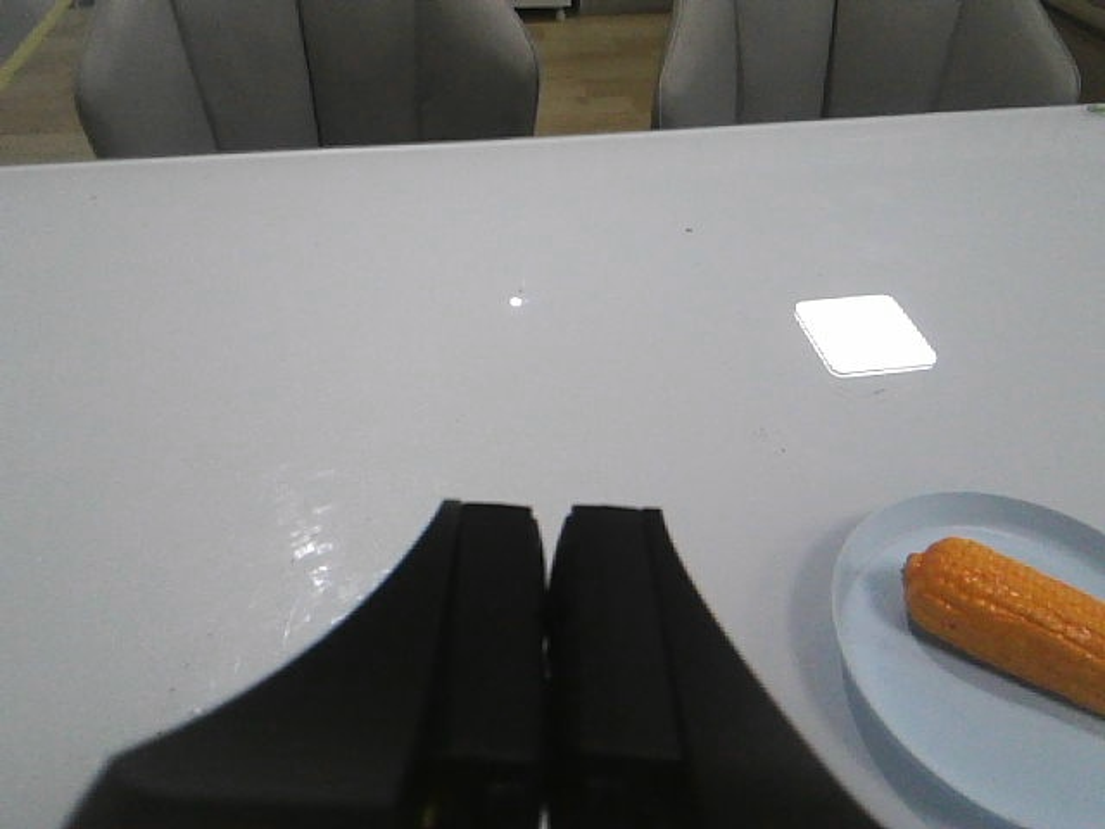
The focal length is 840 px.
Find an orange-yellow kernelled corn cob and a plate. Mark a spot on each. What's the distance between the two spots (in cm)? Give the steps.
Orange-yellow kernelled corn cob: pixel (1007, 613), depth: about 39.1 cm
Plate: pixel (1010, 746), depth: about 37.9 cm
Offset in the image plane: about 5.6 cm
Depth offset = 39.1 - 37.9 = 1.2 cm
Straight-line distance = sqrt(offset in the image plane^2 + depth offset^2) = sqrt(5.6^2 + 1.2^2) = 5.7 cm
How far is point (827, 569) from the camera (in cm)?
45.2
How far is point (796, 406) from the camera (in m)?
0.547
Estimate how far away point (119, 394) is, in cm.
54.1
